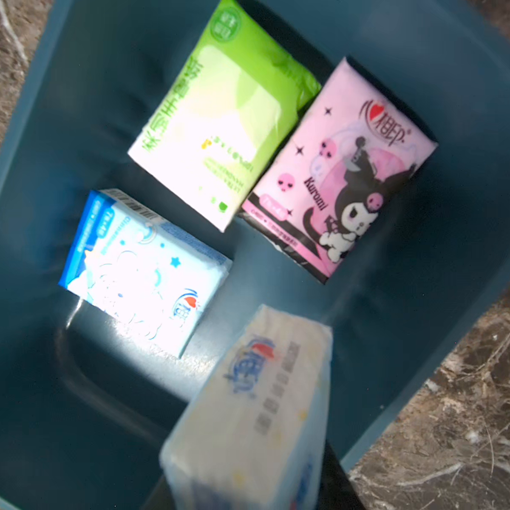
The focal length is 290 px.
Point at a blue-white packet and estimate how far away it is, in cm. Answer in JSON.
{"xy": [141, 268], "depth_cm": 13.9}
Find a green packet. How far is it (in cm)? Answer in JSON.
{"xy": [206, 144], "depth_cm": 12.0}
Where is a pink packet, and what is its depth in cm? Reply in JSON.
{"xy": [356, 149], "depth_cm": 11.7}
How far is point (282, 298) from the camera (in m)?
0.166
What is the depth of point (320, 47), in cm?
12.0
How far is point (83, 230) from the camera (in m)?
0.140
